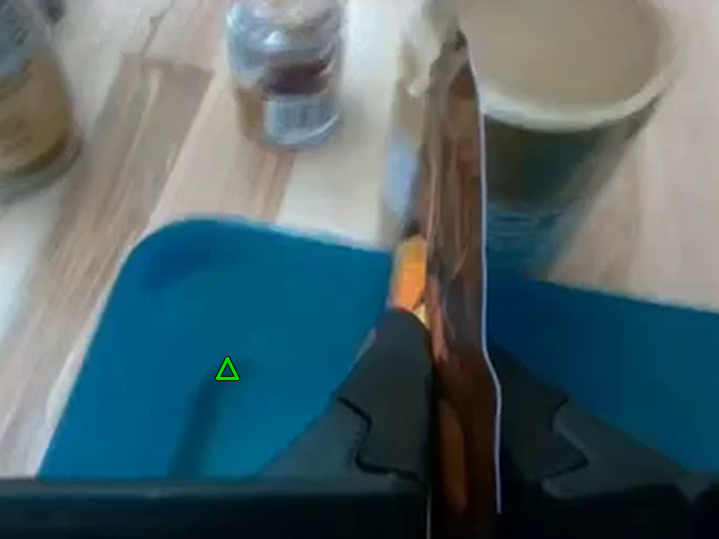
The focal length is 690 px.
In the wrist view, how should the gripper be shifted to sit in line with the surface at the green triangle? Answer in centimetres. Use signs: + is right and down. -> -5.1, 5.6
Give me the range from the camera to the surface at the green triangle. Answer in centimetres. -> 20.8
